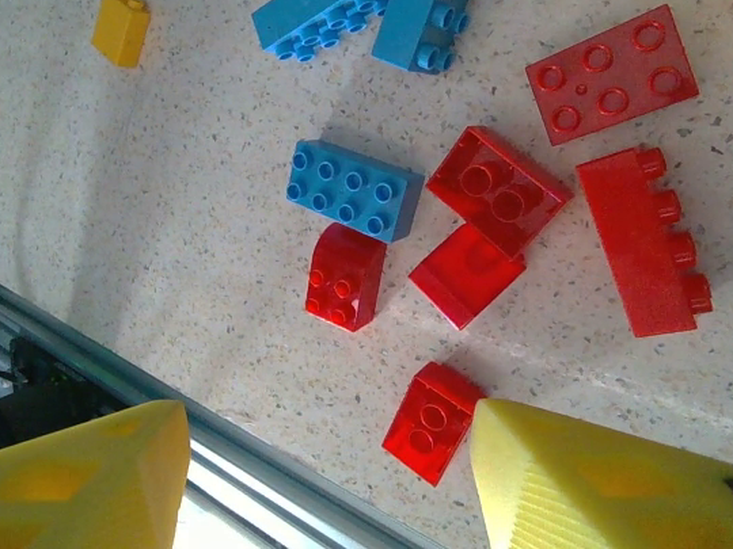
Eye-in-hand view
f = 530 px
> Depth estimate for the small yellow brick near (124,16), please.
331 mm.
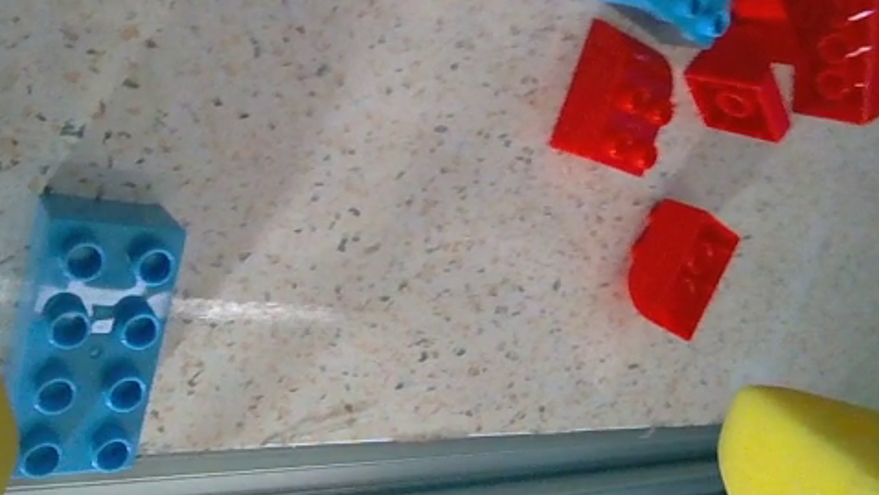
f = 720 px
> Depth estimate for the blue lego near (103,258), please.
160 mm.
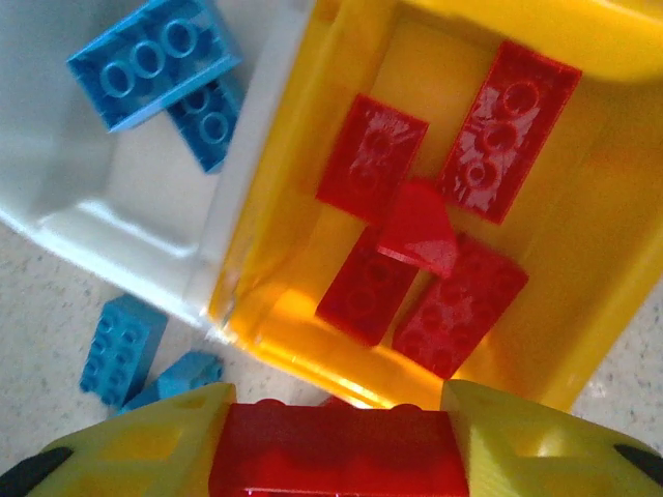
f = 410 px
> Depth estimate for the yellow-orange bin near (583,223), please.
151 mm.
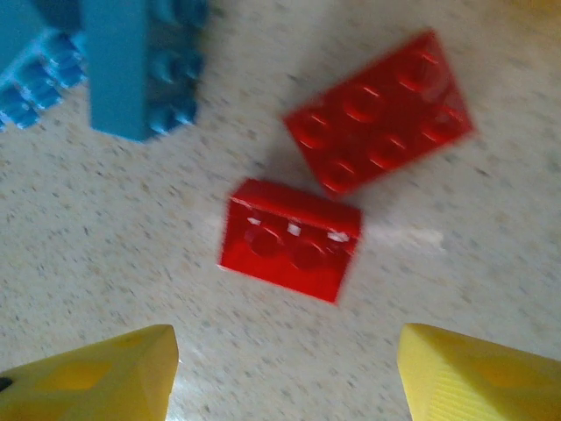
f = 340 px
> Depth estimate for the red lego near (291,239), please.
122 mm.
